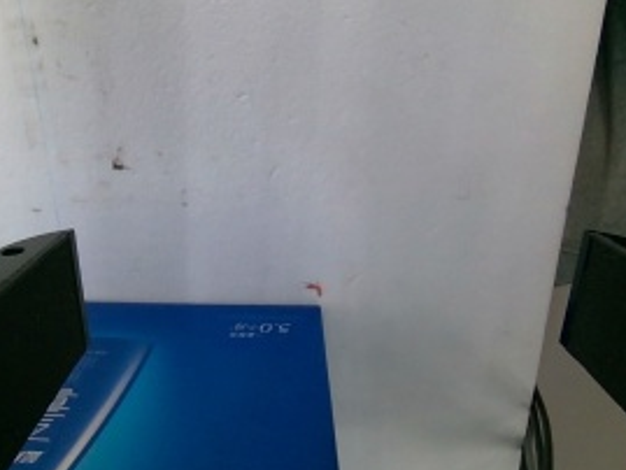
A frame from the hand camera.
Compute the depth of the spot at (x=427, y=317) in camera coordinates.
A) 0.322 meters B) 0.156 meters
A
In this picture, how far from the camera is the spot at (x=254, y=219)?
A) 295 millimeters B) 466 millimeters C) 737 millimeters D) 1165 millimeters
A
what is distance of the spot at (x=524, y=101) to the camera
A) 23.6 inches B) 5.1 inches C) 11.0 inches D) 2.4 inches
C
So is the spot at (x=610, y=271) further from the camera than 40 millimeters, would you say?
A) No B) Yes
B
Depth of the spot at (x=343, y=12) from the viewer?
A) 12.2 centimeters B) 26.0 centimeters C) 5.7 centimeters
B
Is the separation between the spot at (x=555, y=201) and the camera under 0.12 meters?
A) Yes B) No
B
